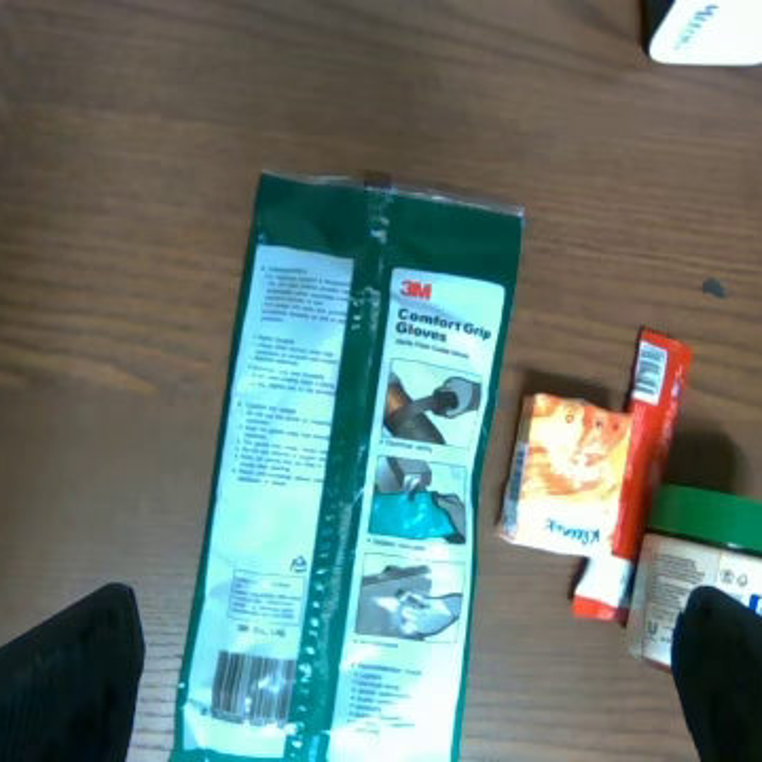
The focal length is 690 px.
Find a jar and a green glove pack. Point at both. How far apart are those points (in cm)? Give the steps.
Jar: at (720, 536), depth: about 30.9 cm
Green glove pack: at (324, 665), depth: about 32.1 cm
Offset in the image plane: about 19.1 cm
Depth offset = 32.1 - 30.9 = 1.2 cm
Distance = sqrt(offset in the image plane^2 + depth offset^2) = sqrt(19.1^2 + 1.2^2) = 19.1 cm
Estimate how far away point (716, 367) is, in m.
0.385
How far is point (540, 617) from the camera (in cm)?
35.5
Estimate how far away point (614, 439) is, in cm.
34.1
